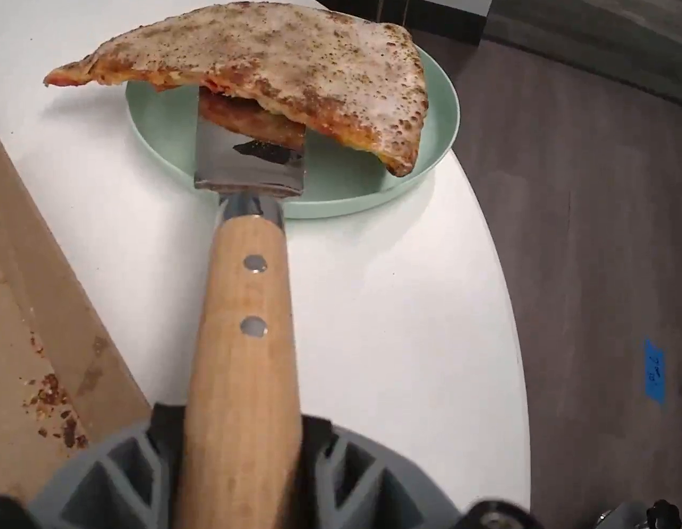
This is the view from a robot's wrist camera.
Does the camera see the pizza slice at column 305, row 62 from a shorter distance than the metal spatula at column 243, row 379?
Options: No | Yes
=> No
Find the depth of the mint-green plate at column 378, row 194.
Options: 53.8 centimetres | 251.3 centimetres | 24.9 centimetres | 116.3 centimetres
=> 24.9 centimetres
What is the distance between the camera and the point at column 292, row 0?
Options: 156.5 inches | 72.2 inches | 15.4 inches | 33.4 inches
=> 15.4 inches
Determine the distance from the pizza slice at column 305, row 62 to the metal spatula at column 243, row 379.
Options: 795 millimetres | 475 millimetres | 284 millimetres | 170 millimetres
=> 170 millimetres
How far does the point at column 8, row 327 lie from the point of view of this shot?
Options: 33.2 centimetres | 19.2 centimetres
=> 19.2 centimetres
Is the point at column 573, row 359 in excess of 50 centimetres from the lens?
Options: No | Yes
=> Yes
